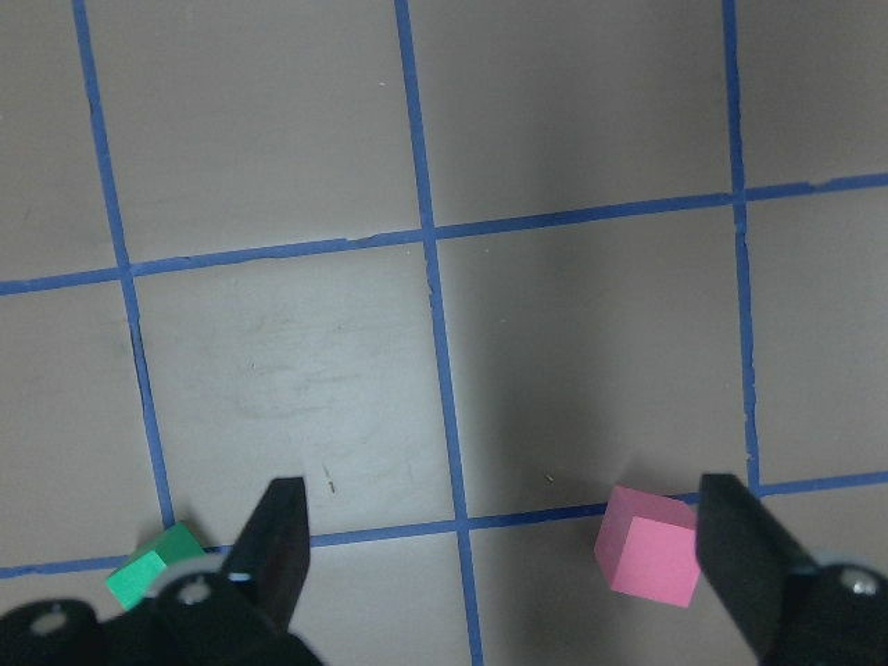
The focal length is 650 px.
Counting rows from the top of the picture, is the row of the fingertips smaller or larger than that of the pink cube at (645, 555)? smaller
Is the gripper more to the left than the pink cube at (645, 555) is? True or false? true
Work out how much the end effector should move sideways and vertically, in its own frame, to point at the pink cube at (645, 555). right 12.0cm, then down 18.6cm
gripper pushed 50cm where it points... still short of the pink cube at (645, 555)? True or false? false
